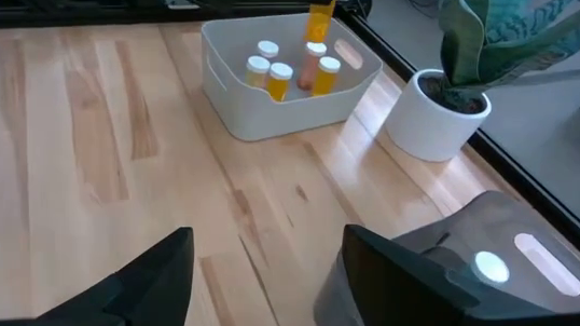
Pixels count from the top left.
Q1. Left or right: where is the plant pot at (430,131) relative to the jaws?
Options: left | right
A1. right

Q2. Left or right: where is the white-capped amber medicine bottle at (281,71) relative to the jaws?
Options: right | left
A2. right

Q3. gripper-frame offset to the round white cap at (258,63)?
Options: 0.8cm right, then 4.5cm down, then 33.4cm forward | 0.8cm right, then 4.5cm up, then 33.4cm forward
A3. 0.8cm right, then 4.5cm up, then 33.4cm forward

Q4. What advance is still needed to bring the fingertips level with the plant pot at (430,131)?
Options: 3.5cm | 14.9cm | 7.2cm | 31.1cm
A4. 31.1cm

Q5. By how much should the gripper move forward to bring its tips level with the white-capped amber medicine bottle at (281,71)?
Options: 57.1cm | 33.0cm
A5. 33.0cm

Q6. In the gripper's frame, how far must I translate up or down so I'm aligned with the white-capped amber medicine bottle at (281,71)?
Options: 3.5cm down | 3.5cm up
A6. 3.5cm up

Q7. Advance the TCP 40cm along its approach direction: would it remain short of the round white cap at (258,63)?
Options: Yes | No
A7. No

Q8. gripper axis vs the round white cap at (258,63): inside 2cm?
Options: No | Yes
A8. No

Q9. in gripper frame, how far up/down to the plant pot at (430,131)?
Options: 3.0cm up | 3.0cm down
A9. 3.0cm down

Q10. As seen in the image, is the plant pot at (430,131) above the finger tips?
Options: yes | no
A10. yes

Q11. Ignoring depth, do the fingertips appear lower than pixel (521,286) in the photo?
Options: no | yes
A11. no

